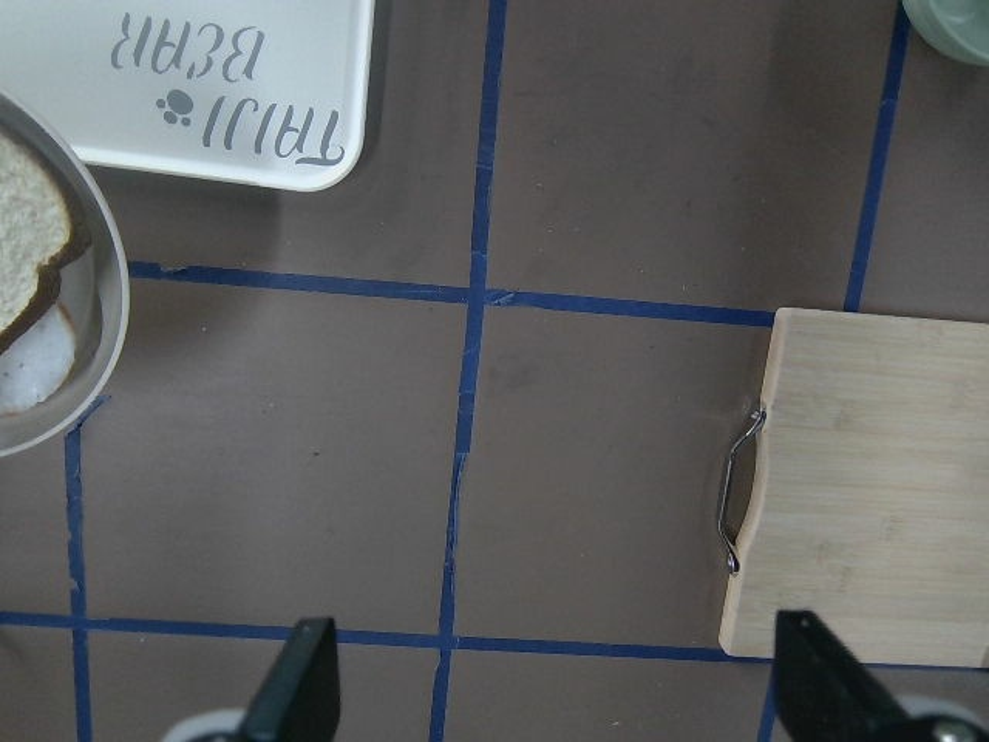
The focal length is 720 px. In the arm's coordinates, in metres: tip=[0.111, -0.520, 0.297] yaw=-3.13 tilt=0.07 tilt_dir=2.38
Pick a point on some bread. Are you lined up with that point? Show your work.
Bread: pixel (42, 232)
Where the gripper would land: (495, 388)
Offset right in the picture ~ -0.204 m
Offset up in the picture ~ 0.098 m
Picture right, in the arm's axes = (cos(yaw), sin(yaw)) = (cos(-3.13), sin(-3.13)) = (-1.000, -0.012)
Picture up, in the arm's axes = (-sin(yaw), cos(yaw)) = (0.012, -1.000)
Move = offset right * picture right + offset up * picture up = -0.204 * (-1.000, -0.012) + 0.098 * (0.012, -1.000) = (0.205, -0.096) m
Goal = tip + move = (0.111, -0.520) + (0.205, -0.096) = (0.316, -0.616) m
Distance to move = sqrt(0.205**2 + (-0.096)**2) = 0.226 m
Lined up (within 0.02 m)? 0.226 >= 0.02, so no
